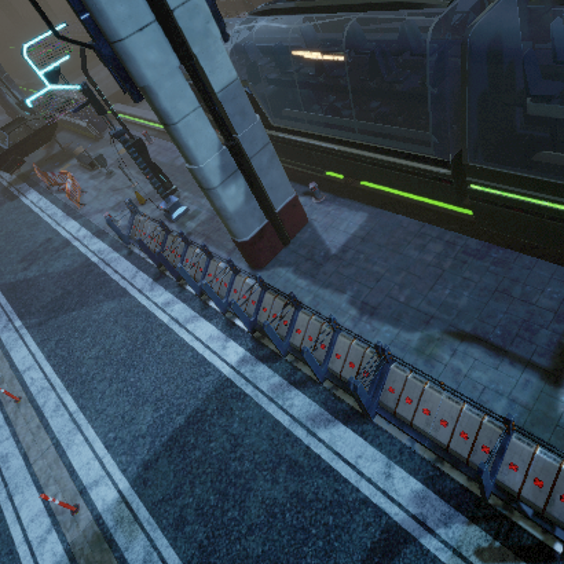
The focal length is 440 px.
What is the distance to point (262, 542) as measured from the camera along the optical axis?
8.20 meters

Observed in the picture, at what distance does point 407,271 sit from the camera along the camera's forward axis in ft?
34.5

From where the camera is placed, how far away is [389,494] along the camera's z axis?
779 centimetres

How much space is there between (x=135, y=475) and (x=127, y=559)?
148 centimetres

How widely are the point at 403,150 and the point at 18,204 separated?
63.6 ft

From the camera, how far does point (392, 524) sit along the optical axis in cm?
751

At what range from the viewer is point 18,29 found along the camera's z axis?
216 feet

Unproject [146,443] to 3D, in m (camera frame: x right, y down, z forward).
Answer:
(-2.89, 3.44, 10.44)

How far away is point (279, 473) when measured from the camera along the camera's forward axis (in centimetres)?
879

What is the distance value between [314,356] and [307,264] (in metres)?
3.10

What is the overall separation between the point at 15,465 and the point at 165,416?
12.7 feet

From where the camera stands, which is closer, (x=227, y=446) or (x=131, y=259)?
(x=227, y=446)

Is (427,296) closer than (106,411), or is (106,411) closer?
(427,296)

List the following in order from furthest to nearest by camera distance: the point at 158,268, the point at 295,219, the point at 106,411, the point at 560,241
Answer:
1. the point at 158,268
2. the point at 295,219
3. the point at 106,411
4. the point at 560,241

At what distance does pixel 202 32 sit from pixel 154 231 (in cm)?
725

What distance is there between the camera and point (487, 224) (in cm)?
1016

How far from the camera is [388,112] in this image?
11.8m

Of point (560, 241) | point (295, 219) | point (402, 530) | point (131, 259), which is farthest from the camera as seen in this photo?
point (131, 259)

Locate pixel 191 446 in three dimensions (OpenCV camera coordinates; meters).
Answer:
(-1.82, 3.37, 9.94)

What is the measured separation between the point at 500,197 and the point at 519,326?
9.00 feet

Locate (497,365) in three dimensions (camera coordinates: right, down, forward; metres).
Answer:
(4.16, 1.56, 8.31)

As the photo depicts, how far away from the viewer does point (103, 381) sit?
12.2 meters
